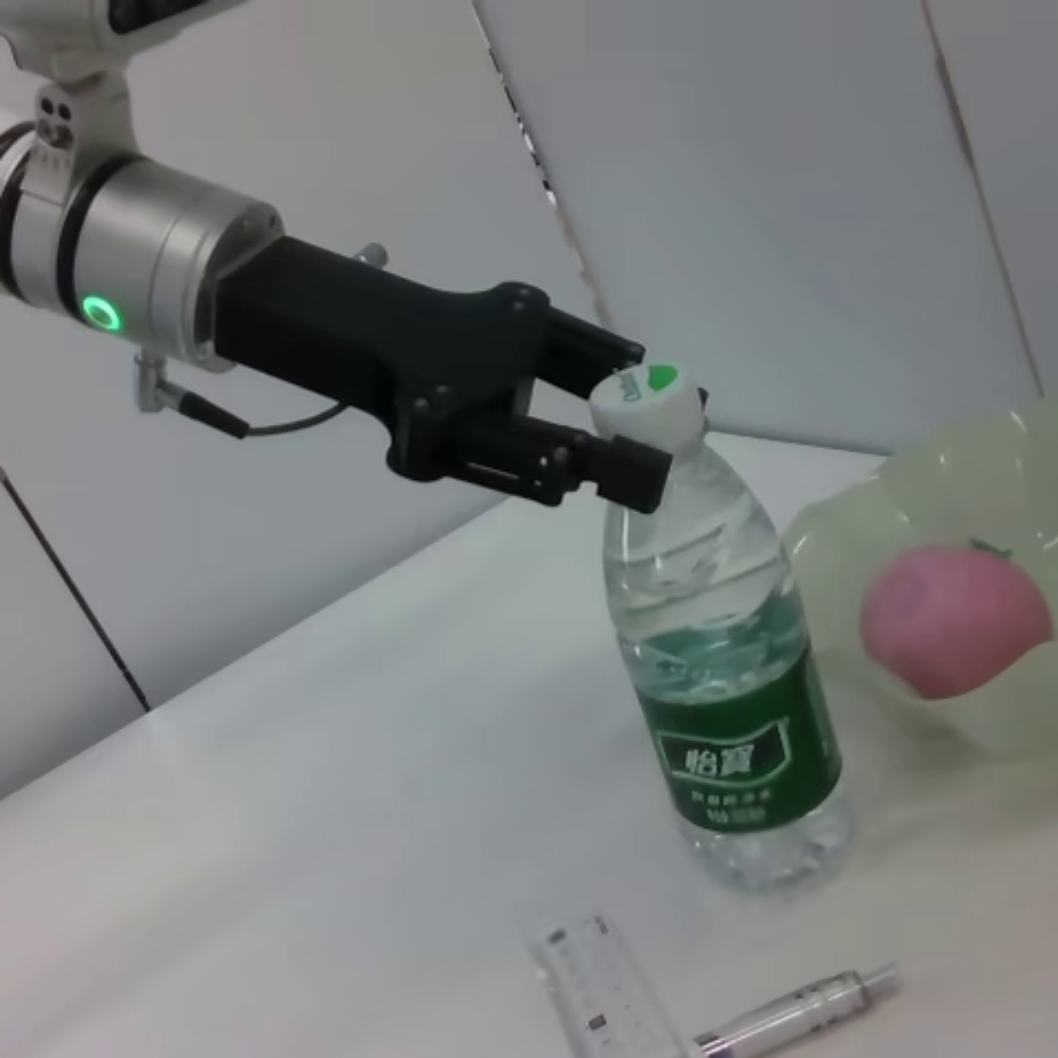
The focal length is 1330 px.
How much jaw opening does the bottle require? Measure in mm.
56 mm
Depth of the bottle from the viewer? Measure in mm.
395 mm
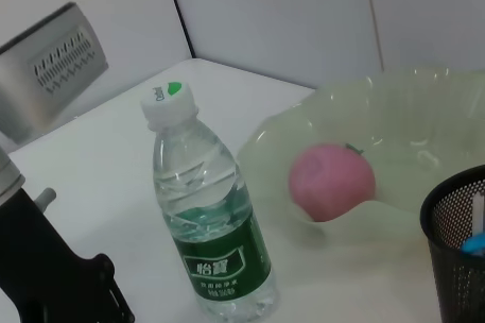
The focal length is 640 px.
Depth of the bottle from the viewer? Measure in mm.
406 mm
